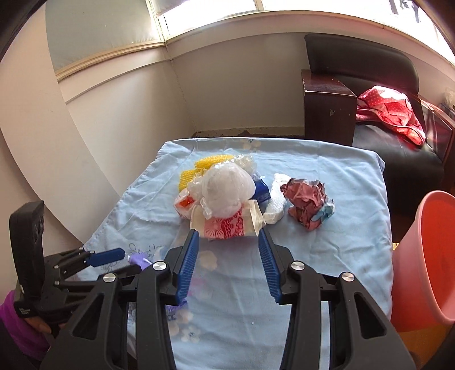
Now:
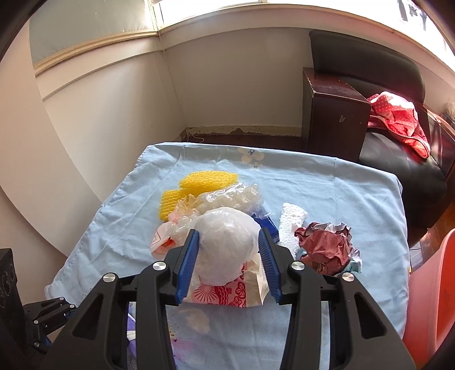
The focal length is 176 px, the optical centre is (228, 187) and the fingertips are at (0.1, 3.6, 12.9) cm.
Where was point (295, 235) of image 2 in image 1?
[281, 190]
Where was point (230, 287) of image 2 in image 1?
[232, 223]
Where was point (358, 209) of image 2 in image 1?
[338, 177]
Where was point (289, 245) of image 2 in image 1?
[278, 200]
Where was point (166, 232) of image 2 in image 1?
[185, 192]
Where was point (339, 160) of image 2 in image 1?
[322, 143]
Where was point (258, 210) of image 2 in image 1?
[253, 174]
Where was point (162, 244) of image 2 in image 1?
[183, 201]
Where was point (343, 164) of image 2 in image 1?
[325, 145]
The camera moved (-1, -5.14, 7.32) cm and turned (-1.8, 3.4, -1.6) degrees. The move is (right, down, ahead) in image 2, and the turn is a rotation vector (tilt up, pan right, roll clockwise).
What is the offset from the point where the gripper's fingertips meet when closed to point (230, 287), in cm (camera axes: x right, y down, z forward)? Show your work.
Same point in image 1: (232, 223)
Lens distortion: too large to triangulate
Estimated depth ≈ 13.6 cm
Right of the camera ≈ 0.2 cm
Down from the camera ≈ 8.7 cm
Offset = (right, down, depth) - fingertips = (0.2, 8.7, 13.6) - (0.1, 3.6, 12.9) = (0.1, 5.1, 0.7) cm
Between the fingers? no
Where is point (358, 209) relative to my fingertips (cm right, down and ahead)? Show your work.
Same point in image 1: (338, 177)
Lens distortion: too large to triangulate
Estimated depth ≈ 19.8 cm
Right of the camera ≈ 18.5 cm
Down from the camera ≈ 3.1 cm
Offset = (right, down, depth) - fingertips = (18.5, 3.1, 19.8) - (0.1, 3.6, 12.9) = (18.4, -0.5, 6.9) cm
Between the fingers? no
